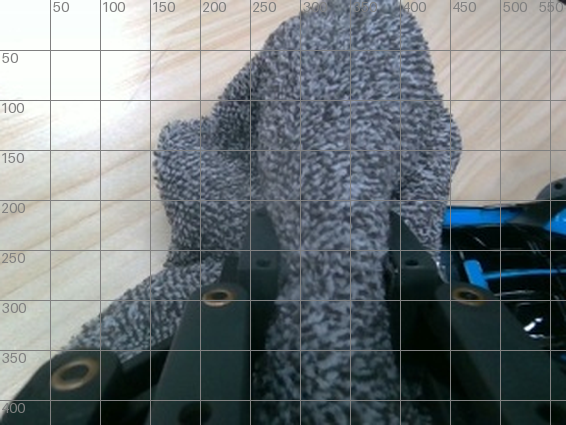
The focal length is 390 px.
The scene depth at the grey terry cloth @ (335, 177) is 7.9 cm.
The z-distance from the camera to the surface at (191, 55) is 18.6 cm.
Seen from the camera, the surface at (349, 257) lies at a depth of 7.2 cm.
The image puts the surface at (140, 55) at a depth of 17.9 cm.
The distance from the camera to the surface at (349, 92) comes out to 8.6 cm.
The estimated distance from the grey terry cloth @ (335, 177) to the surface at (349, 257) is 1.7 cm.
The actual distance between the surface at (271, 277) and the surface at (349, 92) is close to 4.4 cm.
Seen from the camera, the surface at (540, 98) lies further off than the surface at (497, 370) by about 17.7 cm.
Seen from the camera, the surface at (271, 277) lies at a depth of 7.4 cm.
